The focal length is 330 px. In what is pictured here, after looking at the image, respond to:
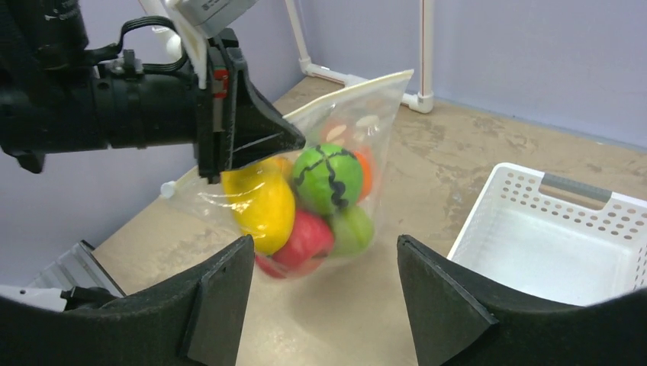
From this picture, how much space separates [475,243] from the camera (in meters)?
0.50

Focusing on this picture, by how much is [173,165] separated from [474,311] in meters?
0.79

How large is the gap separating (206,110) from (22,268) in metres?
0.65

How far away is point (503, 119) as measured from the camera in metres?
0.68

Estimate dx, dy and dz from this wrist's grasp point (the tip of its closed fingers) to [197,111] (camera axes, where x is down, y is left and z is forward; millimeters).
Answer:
(-75, 83, 63)

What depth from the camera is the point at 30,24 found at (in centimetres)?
16.4

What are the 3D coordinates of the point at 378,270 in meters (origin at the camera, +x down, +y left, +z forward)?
(0.128, -0.076, 0.510)

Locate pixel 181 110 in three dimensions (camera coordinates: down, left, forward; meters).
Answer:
(-0.051, 0.099, 0.222)

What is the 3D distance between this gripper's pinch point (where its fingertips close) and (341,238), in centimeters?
21.6

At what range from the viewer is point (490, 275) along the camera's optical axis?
18.46 inches

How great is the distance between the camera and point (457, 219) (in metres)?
0.54

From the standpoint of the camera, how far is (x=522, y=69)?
0.63m

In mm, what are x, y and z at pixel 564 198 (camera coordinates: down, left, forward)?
(17, -359, 500)

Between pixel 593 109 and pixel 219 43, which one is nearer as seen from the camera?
pixel 219 43

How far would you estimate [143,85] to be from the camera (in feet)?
0.70

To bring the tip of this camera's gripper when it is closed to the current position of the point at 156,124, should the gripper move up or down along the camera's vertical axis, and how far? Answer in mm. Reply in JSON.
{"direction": "up", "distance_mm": 68}

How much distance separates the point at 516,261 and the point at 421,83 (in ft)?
1.28

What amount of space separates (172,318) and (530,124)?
0.76m

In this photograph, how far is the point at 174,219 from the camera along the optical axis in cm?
66.2

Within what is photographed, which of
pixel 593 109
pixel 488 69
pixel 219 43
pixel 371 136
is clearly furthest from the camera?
pixel 488 69

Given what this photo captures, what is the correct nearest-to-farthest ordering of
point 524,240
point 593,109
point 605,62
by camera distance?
point 524,240
point 605,62
point 593,109

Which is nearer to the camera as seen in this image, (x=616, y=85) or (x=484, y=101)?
(x=616, y=85)

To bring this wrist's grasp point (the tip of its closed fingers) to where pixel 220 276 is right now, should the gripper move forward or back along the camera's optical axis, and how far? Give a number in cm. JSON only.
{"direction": "back", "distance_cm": 4.5}

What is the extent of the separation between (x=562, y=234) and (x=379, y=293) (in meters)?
0.29

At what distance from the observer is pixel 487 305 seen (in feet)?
0.23

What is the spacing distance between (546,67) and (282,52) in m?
0.60

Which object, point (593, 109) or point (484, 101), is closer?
point (593, 109)
